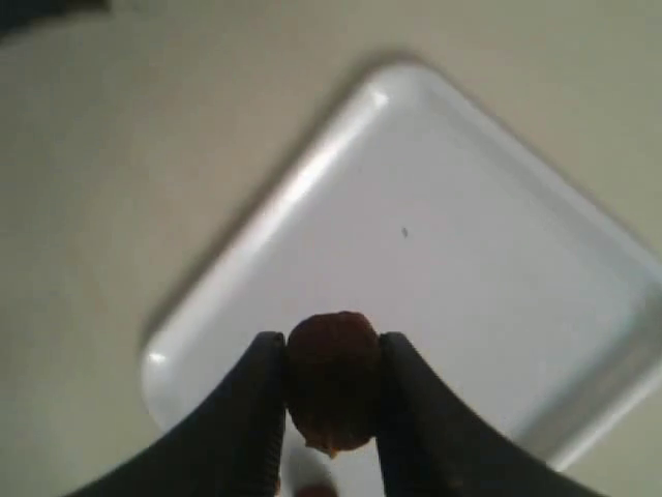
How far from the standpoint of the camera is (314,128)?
303mm

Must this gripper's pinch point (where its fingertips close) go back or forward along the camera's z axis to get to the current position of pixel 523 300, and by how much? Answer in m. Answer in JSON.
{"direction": "forward", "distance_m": 0.127}

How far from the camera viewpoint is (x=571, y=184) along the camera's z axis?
0.814ft

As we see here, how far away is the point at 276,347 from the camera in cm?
10.6

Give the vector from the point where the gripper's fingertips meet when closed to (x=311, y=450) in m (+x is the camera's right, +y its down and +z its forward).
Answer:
(-0.009, 0.091, 0.163)

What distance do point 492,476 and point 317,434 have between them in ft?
0.160

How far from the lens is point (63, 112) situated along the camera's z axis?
393mm

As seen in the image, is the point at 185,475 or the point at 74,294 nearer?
the point at 185,475

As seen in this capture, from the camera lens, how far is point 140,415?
0.336 m

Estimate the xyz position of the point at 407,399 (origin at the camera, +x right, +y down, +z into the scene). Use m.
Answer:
(0.013, 0.029, 0.087)

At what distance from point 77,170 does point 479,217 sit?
29.3cm

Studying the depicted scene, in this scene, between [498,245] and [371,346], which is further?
[498,245]

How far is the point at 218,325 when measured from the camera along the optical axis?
1.042 ft

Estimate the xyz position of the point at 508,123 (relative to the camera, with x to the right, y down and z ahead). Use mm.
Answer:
(91, -53, 261)

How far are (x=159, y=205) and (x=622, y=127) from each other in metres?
0.276

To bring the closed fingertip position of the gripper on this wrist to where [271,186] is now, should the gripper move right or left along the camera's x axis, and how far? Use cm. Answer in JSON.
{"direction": "left", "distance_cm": 3.5}

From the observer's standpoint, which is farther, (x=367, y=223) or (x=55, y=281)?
(x=55, y=281)

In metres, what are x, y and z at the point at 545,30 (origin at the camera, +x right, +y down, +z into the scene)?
(0.109, -0.099, 0.258)

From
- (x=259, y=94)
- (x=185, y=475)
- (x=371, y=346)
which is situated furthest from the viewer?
(x=259, y=94)

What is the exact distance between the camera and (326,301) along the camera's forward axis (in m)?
0.289

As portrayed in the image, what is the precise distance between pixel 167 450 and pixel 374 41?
264 millimetres

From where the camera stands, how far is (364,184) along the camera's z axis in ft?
0.941

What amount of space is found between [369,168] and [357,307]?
7.8cm

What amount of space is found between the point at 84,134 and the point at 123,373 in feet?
0.579

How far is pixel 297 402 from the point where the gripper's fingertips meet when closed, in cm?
1.4

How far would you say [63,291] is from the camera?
1.236 feet

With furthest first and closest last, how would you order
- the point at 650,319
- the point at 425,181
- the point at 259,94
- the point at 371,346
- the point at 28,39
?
the point at 28,39 > the point at 259,94 > the point at 425,181 > the point at 650,319 > the point at 371,346
